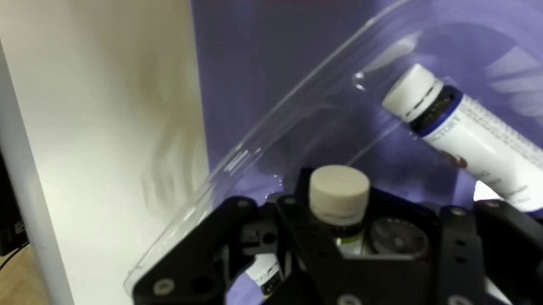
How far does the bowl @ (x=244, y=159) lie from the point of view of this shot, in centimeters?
17.3 centimeters.
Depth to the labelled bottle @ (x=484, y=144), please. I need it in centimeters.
12.7 centimeters.
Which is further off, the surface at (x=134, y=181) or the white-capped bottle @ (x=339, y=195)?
The surface at (x=134, y=181).
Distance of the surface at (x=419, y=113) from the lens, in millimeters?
133 millimeters.
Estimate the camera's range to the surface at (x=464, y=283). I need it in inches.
3.0 inches.
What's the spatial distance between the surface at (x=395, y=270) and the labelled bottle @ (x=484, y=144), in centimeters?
7.3 centimeters.
